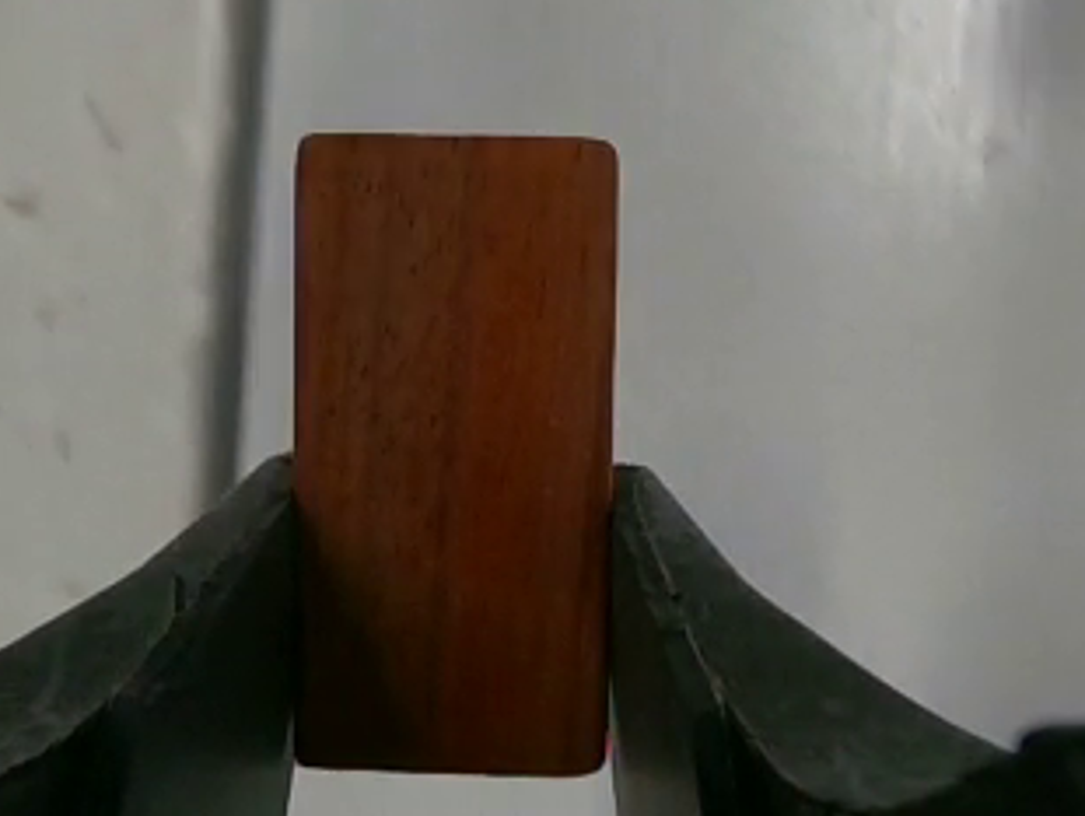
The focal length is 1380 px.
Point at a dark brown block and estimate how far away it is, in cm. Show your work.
Pixel: (453, 260)
Opposite edges: (455, 138), (455, 772)
Apparent size = 772 - 138 = 634 px
Real size ≈ 5.8 cm
Depth = focal length * real size / apparent size = 1380 * 5.8 / 634 = 12.6 cm
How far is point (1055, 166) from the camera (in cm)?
22.7
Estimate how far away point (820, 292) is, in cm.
24.8
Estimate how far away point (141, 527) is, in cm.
33.1
